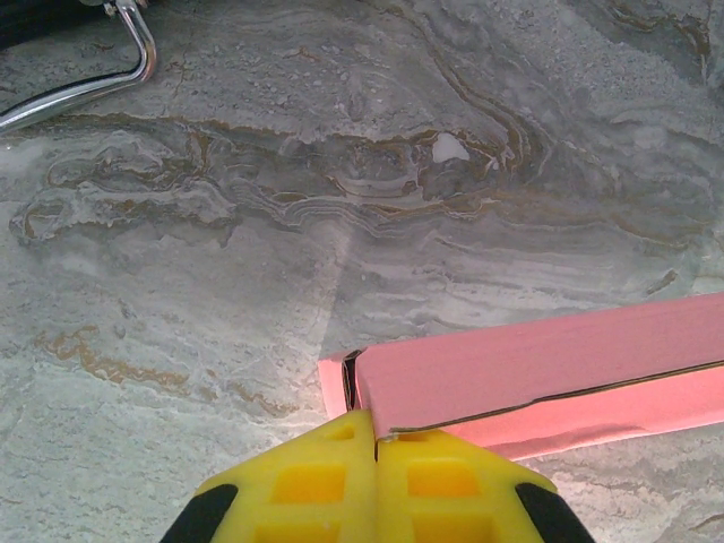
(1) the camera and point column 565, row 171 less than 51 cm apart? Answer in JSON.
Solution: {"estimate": true}
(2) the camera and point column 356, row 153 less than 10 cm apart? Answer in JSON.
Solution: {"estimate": false}
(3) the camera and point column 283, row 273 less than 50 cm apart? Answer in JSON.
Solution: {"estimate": true}
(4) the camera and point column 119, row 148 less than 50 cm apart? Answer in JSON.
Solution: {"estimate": true}
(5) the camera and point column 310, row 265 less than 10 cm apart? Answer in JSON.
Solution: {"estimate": false}
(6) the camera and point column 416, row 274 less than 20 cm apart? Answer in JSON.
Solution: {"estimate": false}
